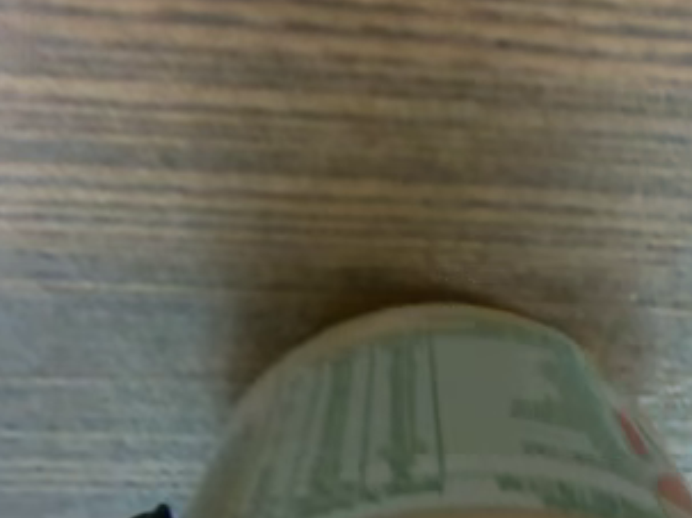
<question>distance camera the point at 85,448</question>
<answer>The point at 85,448 sits about 0.117 m away.</answer>
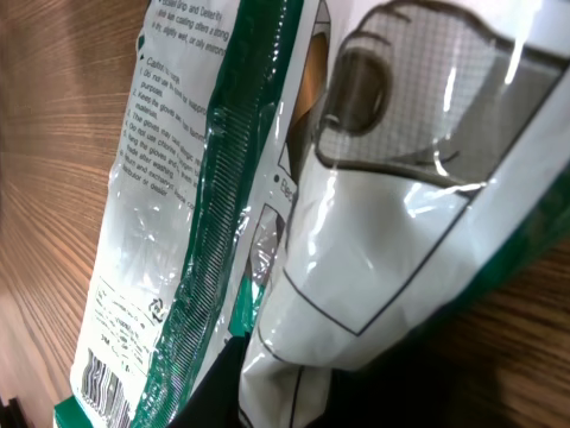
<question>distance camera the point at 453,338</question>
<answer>The point at 453,338 sits about 0.071 m away.</answer>
